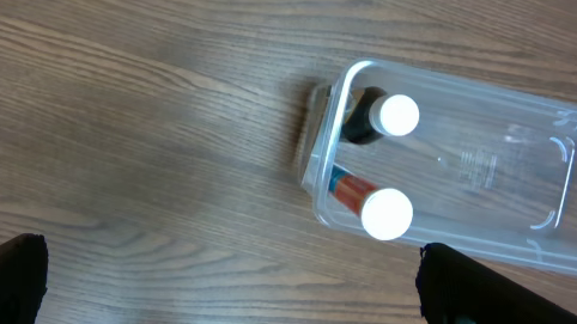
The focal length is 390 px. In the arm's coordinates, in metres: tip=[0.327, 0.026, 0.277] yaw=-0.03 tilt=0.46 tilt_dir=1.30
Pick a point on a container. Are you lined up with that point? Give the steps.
Container: at (499, 167)
Going straight down, the gripper lands at: (197, 150)
Gap right in the image ~ 0.317 m
Gap up in the image ~ -0.020 m
Image right, in the arm's axes = (cos(yaw), sin(yaw)) = (cos(-0.03), sin(-0.03)) = (1.000, -0.030)
Image up, in the arm's axes = (-sin(yaw), cos(yaw)) = (0.030, 1.000)
Move = gap right * image right + gap up * image up = 0.317 * (1.000, -0.030) + (-0.020) * (0.030, 1.000) = (0.316, -0.030) m
Target = tip + move = (0.327, 0.026) + (0.316, -0.030) = (0.643, -0.004) m
Length of the move = sqrt(0.316**2 + (-0.030)**2) = 0.317 m
Lined up (within 0.02 m)? 0.317 >= 0.02, so no
